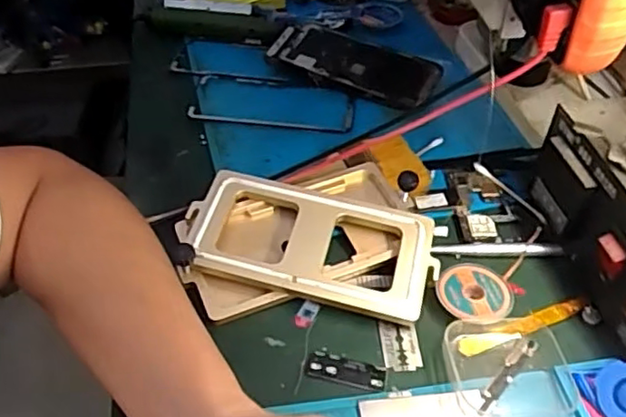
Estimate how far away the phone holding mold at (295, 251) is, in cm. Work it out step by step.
Edges: (176, 233), (433, 239)
Actual size ≈ 16.8 cm
Size in the image = √((433 − 176)² + (239 − 233)²) = 257 px
Focal length ≈ 610 px
Distance from the camera = focal length × actual size ÷ size in the image = 610 × 16.8 ÷ 257 = 39.9 cm
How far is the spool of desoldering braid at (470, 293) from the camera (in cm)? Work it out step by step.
Edges: (435, 293), (512, 293)
Actual size ≈ 4.8 cm
Size in the image = 512 − 435 = 77 px
Distance from the camera = focal length × actual size ÷ size in the image = 610 × 4.8 ÷ 77 = 38.0 cm
